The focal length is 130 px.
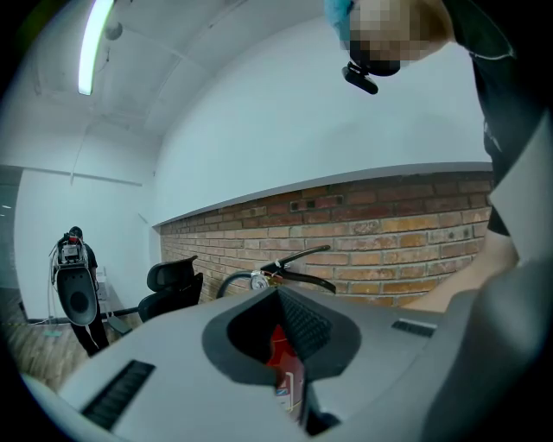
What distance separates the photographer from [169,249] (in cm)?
144.3

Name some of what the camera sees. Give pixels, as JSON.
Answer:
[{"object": "extinguisher", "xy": [286, 261]}]

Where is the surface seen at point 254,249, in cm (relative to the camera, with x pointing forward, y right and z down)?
(69.7, -12.0, 15.1)

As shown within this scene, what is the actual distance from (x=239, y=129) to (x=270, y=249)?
64.1 cm

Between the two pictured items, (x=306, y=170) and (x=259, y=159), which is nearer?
(x=306, y=170)

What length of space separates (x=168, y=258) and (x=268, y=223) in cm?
177.0

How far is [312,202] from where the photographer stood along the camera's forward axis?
55.0 cm

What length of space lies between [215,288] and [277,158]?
0.969m

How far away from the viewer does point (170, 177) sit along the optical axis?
3.705 feet

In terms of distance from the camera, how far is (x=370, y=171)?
0.336 meters

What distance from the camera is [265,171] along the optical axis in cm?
49.6

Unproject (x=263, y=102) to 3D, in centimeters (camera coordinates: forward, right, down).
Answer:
(49.9, -6.1, -57.7)

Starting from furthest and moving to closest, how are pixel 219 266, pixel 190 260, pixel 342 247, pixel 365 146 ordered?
pixel 219 266
pixel 190 260
pixel 342 247
pixel 365 146

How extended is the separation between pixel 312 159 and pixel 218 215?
731 millimetres

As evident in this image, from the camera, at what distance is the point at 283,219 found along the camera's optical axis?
0.616 metres

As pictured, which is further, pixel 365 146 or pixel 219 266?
pixel 219 266

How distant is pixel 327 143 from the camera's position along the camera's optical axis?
0.372 m

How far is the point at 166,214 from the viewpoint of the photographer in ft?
3.735
